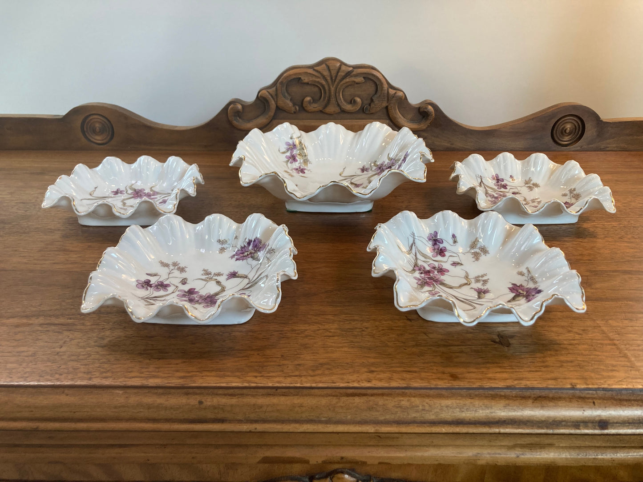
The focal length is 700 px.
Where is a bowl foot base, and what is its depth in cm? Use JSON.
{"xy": [453, 319], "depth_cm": 48.4}
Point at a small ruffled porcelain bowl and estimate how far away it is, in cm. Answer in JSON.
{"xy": [472, 268], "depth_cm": 52.8}
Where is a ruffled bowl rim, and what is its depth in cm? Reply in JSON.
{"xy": [451, 300], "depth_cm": 45.0}
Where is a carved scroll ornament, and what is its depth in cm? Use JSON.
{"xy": [332, 96], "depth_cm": 69.3}
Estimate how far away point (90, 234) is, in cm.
58.4
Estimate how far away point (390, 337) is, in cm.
47.1
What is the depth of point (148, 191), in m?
0.641
